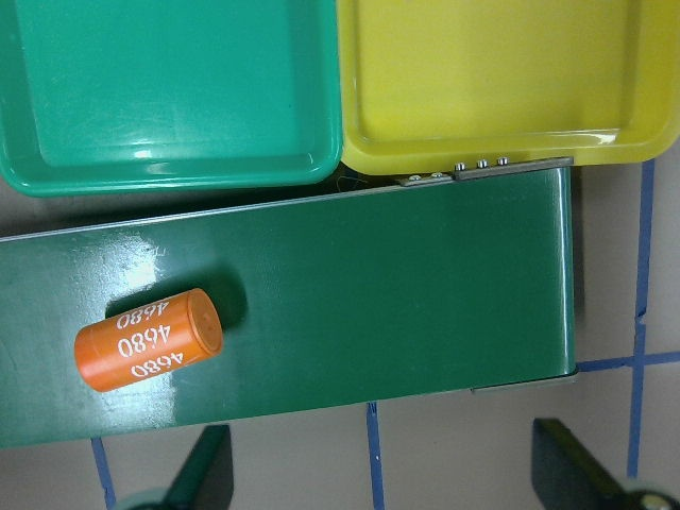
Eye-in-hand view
estimated width of the orange cylinder at (x=171, y=334) (mm): 45
longest side of the orange cylinder at (x=171, y=334) (mm): 92
